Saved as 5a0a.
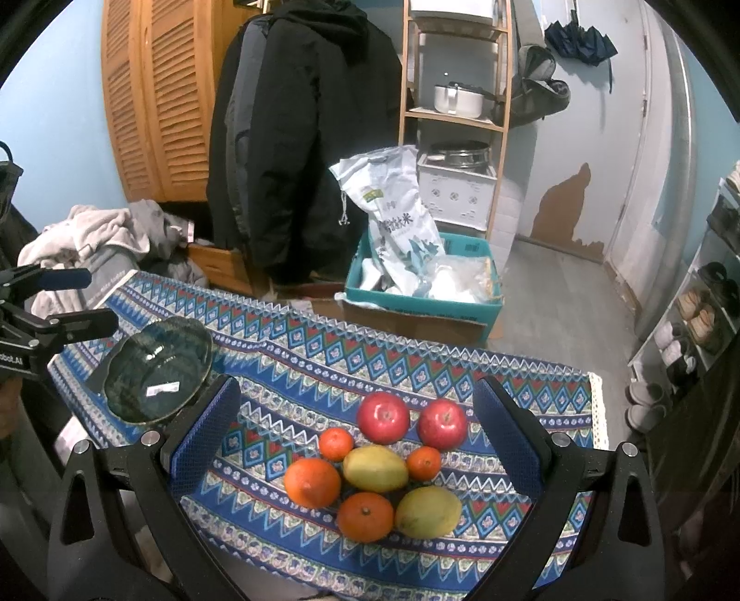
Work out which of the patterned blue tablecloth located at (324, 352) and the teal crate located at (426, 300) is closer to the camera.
patterned blue tablecloth
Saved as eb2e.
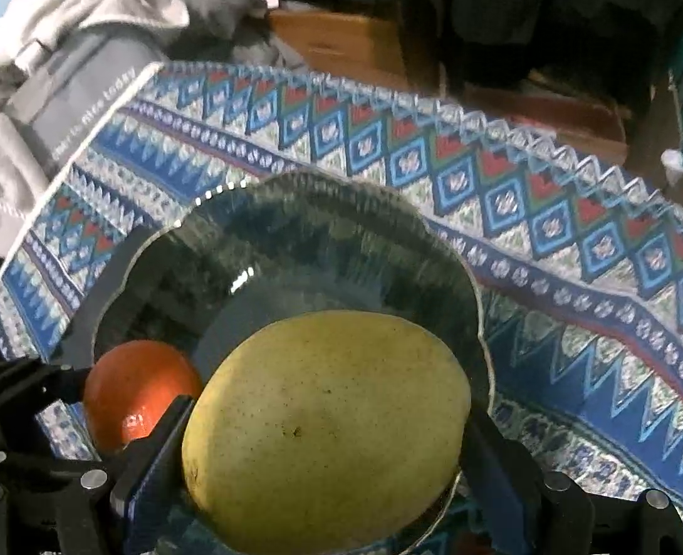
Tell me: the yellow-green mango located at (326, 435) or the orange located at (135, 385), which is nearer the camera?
yellow-green mango
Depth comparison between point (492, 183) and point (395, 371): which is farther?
point (492, 183)
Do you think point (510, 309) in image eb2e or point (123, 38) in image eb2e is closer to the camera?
point (510, 309) in image eb2e
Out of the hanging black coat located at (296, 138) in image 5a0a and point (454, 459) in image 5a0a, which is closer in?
point (454, 459) in image 5a0a
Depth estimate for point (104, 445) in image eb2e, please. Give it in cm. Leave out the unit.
14.4
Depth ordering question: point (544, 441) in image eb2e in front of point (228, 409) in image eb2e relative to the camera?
No.
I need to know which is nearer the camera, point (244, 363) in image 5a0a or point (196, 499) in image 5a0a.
point (196, 499) in image 5a0a
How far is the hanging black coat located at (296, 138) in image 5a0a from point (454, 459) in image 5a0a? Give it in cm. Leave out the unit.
69.2
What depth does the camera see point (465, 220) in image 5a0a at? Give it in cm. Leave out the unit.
76.0
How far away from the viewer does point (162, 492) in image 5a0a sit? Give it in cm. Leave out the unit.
4.5
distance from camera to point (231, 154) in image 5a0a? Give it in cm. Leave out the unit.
62.1
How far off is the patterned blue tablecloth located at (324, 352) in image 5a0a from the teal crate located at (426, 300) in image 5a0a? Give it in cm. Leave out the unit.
24.8
